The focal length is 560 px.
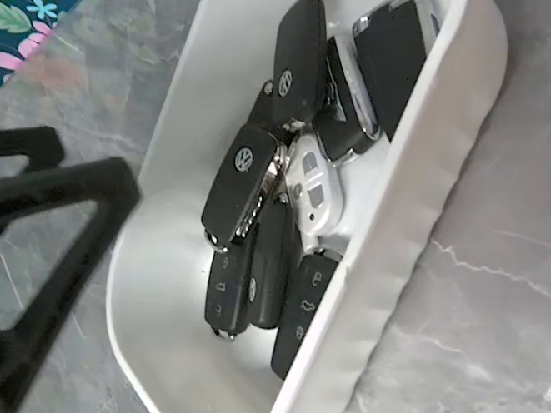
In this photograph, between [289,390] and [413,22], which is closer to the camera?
[289,390]

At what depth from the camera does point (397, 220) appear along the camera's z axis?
226 mm

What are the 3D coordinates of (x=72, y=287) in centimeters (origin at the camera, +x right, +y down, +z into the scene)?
(-5.6, 2.1, 15.0)

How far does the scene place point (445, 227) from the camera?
25.9cm

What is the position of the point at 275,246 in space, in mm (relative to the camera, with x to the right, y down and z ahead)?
(0, 21, 303)

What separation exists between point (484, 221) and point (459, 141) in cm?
3.5

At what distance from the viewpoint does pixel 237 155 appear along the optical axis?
32.1 cm

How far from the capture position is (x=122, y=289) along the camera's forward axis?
33.0 cm

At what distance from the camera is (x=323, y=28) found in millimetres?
301

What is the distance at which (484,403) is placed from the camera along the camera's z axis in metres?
0.228

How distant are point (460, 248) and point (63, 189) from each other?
0.175 metres

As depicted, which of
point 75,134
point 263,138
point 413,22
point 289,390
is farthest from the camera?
point 75,134

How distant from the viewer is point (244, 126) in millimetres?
326

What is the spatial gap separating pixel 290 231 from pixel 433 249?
7.8cm

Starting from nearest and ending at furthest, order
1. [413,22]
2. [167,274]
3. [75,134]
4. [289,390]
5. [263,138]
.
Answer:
[289,390] < [413,22] < [263,138] < [167,274] < [75,134]

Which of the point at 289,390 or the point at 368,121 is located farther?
the point at 368,121

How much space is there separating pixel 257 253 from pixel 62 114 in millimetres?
364

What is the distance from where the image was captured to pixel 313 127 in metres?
0.307

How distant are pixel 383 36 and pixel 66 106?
39.7cm

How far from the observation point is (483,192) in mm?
250

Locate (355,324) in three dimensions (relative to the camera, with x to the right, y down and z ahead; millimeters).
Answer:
(34, 47, 236)

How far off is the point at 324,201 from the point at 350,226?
19 millimetres
